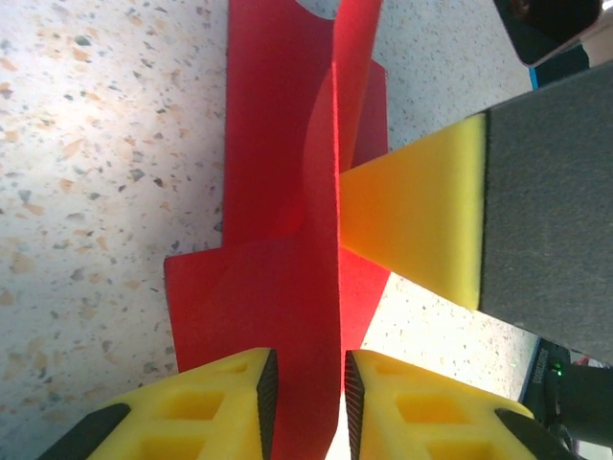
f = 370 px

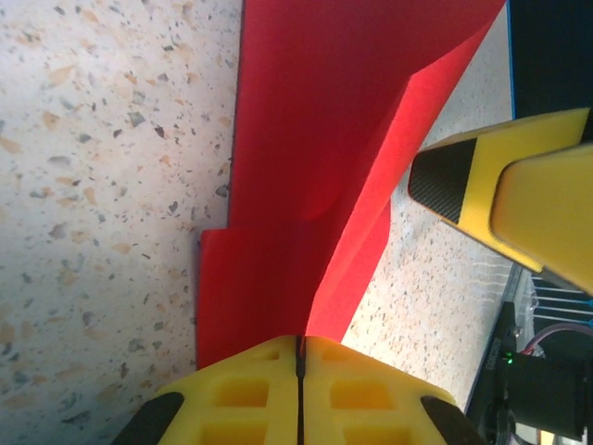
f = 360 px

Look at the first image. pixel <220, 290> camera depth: 0.10 m.
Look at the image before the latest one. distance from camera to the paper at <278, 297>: 0.09 m.
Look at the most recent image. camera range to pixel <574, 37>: 0.44 m.
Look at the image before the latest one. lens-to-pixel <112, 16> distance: 0.09 m.
